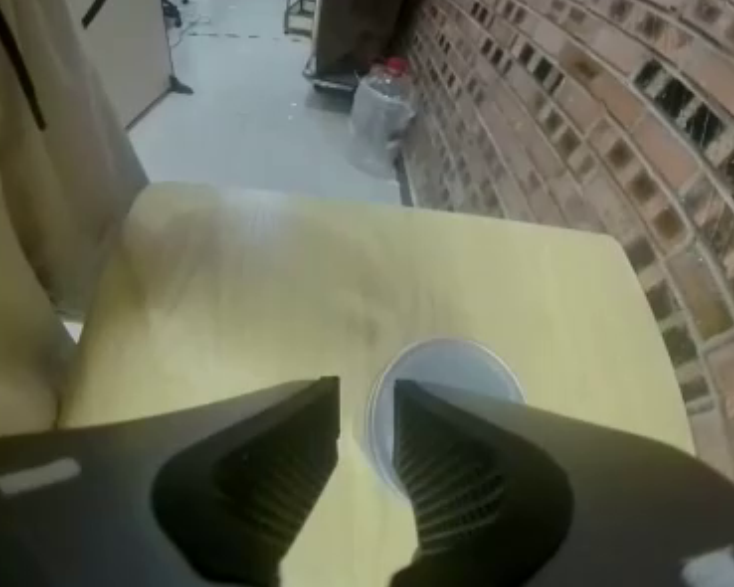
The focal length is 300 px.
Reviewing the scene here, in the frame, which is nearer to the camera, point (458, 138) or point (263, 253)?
point (263, 253)

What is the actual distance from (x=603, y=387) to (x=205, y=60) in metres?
2.458

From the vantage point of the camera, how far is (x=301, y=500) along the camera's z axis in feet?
0.317

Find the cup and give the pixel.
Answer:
(452, 369)

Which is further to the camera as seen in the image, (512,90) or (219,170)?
(219,170)

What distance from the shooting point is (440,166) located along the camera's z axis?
950mm

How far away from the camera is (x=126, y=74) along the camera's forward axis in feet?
3.076

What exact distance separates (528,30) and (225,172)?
1241 mm

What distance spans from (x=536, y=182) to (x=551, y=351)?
16.52 inches

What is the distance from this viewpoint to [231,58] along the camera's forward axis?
1.552 m

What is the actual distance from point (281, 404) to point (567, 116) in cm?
62.1

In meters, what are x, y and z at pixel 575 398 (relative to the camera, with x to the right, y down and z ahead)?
(0.191, 0.105, 0.247)

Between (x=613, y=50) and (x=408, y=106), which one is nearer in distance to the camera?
(x=613, y=50)

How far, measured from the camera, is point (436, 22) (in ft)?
2.884

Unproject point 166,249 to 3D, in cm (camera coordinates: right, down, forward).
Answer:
(-16.6, -3.0, 21.9)

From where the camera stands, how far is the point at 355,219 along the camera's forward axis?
274 millimetres

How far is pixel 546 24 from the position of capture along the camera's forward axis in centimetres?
40.8

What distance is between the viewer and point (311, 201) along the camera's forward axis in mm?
271
